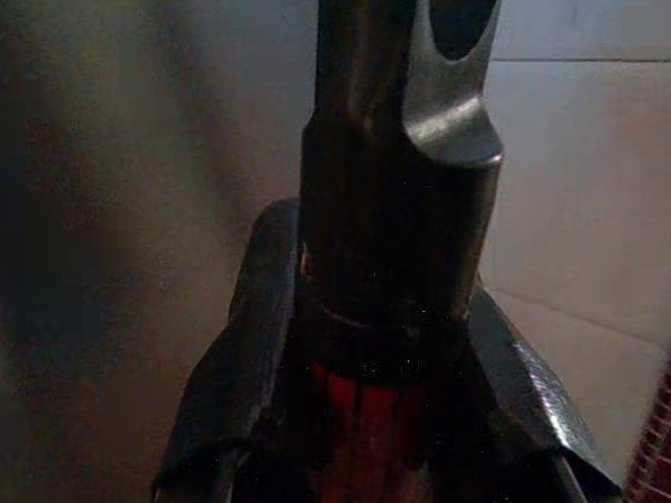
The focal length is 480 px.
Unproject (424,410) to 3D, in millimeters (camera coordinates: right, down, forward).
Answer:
(12, 22, 65)

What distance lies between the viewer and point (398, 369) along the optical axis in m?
0.061

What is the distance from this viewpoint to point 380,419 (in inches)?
2.53

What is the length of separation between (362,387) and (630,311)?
1.379 feet

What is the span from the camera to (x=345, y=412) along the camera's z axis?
0.212 ft

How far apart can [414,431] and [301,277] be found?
0.027 m

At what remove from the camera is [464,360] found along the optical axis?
0.207ft

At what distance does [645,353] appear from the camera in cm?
41.0

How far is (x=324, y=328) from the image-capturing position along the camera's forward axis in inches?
2.39

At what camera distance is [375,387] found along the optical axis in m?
0.062

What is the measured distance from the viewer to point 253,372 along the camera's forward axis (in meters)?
0.058

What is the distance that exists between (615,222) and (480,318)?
0.366m

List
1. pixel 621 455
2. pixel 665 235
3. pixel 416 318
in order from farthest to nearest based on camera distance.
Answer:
pixel 621 455
pixel 665 235
pixel 416 318

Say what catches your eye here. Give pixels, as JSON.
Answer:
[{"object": "dark handle", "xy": [400, 202]}]

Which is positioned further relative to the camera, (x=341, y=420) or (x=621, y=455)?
(x=621, y=455)

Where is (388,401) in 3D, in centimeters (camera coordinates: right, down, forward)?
(0.7, 2.0, 6.3)

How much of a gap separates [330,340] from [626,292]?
0.414m

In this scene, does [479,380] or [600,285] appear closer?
[479,380]
